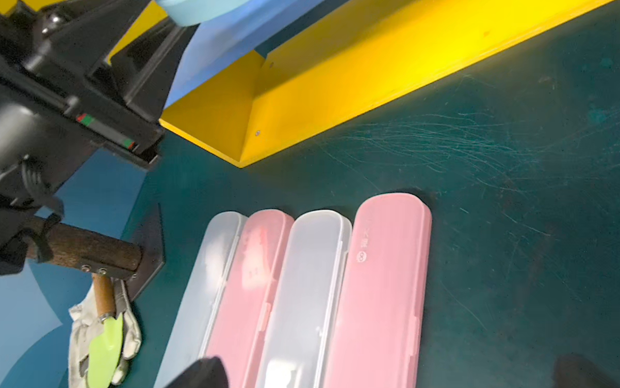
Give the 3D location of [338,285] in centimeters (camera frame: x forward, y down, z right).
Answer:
(33.0, 8.0, 2.9)

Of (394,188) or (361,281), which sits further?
(394,188)

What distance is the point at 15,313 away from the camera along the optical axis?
701 millimetres

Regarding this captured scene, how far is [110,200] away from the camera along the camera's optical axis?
2.566 feet

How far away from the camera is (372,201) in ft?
1.10

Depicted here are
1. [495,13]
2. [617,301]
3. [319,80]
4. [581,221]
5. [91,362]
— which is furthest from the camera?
[91,362]

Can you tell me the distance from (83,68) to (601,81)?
355 mm

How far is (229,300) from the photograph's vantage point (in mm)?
428

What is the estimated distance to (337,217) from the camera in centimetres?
36.0

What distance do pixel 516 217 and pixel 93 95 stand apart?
0.29 meters

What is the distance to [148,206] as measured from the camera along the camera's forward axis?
72.8 centimetres

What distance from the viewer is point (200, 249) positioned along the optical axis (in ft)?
1.68

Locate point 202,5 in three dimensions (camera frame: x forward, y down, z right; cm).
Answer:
(22.3, -10.6, -6.2)

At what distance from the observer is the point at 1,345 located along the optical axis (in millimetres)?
690

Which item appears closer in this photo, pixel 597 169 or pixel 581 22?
pixel 597 169

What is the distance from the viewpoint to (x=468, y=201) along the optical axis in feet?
0.92

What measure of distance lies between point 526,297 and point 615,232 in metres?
0.07

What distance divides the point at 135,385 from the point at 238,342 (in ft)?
0.70

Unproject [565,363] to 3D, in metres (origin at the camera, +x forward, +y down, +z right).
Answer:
(0.079, 0.041, 0.066)

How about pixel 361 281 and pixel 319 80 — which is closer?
pixel 361 281

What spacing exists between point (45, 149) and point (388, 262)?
243mm

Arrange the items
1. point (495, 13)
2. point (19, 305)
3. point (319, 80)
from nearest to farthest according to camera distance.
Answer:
point (495, 13) < point (319, 80) < point (19, 305)

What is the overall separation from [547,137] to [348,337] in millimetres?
227
